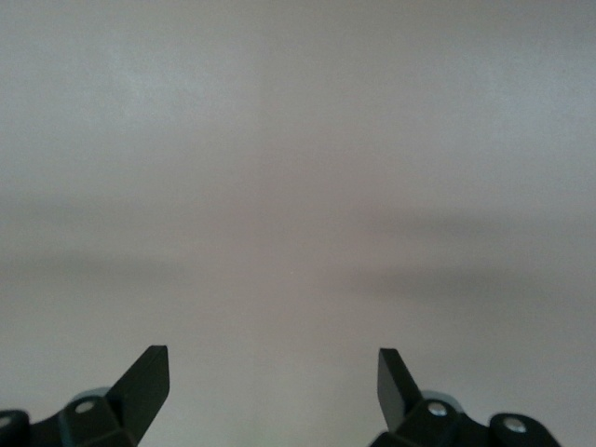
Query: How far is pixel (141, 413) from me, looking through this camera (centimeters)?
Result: 12 centimeters
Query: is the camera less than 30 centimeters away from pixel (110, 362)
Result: no
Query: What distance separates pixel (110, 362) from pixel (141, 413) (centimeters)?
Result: 54 centimeters
